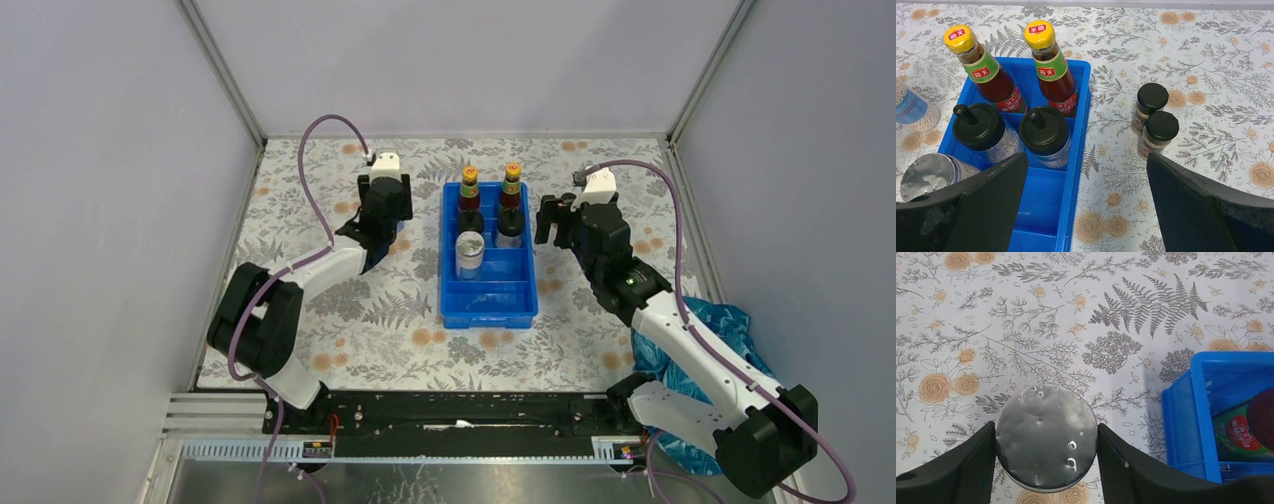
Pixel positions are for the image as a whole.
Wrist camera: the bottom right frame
[request] I need the width of the silver-lidded jar near (1047, 437). Report lengths in m. Format: JSON
[reply] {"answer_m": 0.052}
[request] the depth at the silver-lidded jar near (1047, 437)? Report lengths in m. Format: JSON
[reply] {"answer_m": 0.126}
